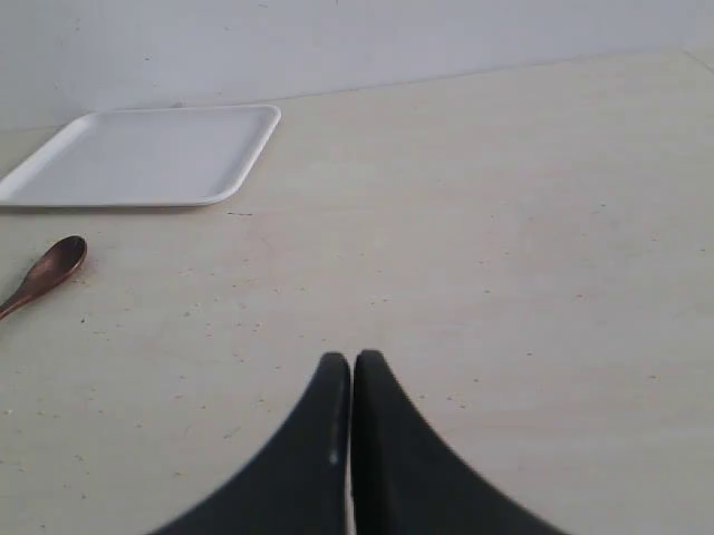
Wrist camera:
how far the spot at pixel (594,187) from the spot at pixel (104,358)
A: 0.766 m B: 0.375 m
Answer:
B: 0.375 m
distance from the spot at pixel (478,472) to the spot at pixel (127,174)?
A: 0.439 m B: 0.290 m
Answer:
A: 0.439 m
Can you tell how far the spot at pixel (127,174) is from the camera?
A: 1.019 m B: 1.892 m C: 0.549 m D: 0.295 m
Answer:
C: 0.549 m
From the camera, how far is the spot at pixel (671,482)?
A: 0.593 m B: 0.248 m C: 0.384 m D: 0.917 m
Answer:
B: 0.248 m
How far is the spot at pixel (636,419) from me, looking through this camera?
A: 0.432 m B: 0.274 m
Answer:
B: 0.274 m
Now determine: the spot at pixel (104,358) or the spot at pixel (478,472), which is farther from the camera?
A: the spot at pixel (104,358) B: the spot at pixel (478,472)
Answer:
A: the spot at pixel (104,358)
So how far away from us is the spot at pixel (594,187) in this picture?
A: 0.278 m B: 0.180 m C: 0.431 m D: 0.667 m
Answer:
C: 0.431 m
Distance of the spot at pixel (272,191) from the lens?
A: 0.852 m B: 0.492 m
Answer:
B: 0.492 m
